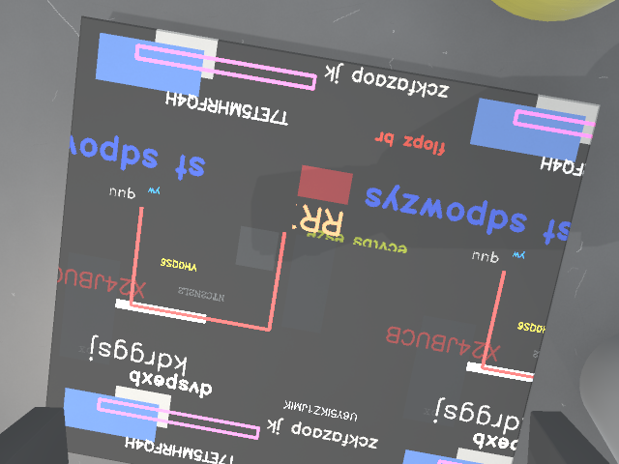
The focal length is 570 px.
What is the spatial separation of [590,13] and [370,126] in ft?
0.33

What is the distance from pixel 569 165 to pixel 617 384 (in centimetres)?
8.6

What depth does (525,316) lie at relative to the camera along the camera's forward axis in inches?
8.86

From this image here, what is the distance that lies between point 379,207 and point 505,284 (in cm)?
5.9

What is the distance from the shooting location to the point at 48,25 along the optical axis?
0.24 metres

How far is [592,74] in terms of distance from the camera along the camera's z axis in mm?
228

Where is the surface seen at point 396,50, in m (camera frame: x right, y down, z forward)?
(0.036, -0.075, 0.233)

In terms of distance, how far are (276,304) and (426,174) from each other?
3.14 inches

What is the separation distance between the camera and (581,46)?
22.7 cm

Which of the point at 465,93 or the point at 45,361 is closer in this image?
the point at 465,93

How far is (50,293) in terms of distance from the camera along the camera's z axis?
0.26 metres

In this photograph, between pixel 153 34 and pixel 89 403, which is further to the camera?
pixel 89 403

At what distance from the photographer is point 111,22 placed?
0.22 meters

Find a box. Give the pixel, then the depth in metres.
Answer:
(302, 255), 0.229 metres

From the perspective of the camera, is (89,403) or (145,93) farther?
(89,403)

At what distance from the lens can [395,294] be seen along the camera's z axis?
228 millimetres

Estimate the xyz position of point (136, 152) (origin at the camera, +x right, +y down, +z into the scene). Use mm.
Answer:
(-68, -32, 228)

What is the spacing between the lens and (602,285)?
0.792 ft
